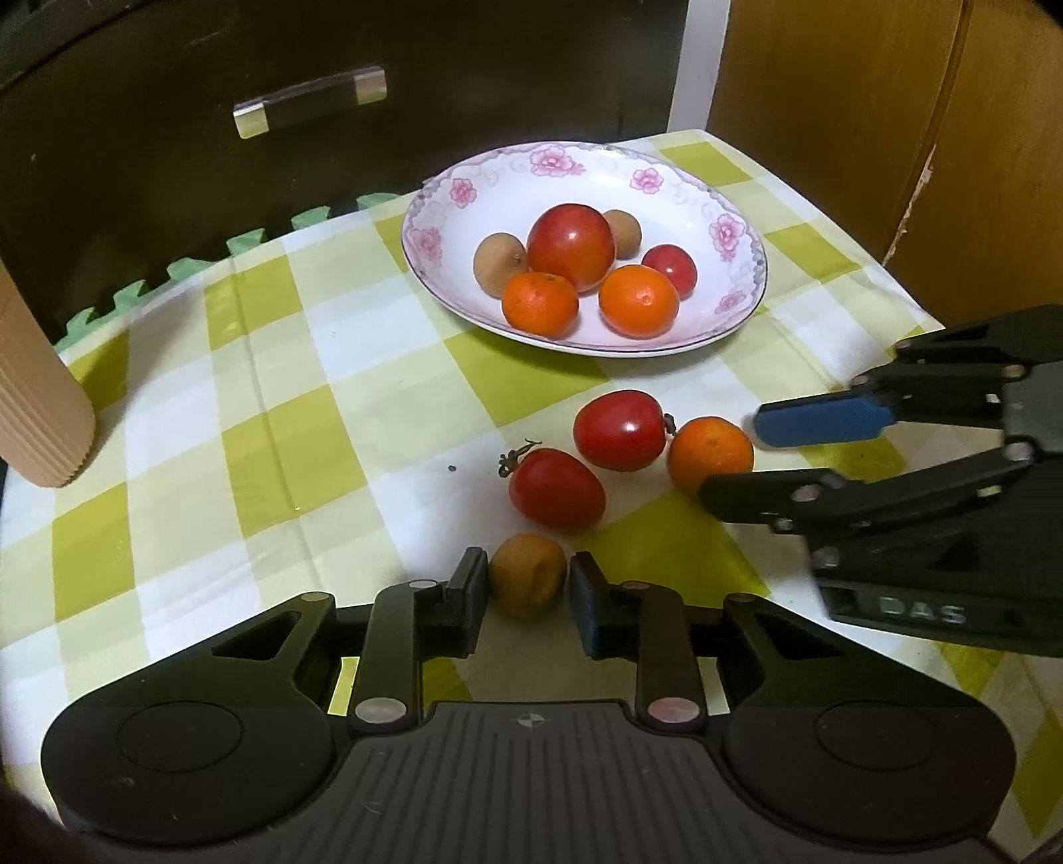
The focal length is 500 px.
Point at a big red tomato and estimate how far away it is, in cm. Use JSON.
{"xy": [555, 490], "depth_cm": 16.6}
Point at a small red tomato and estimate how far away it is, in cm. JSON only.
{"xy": [666, 259], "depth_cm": 22.2}
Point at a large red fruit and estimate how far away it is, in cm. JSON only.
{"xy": [570, 241], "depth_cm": 20.7}
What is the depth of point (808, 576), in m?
0.172
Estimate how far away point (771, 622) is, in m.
0.086
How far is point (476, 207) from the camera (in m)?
0.261
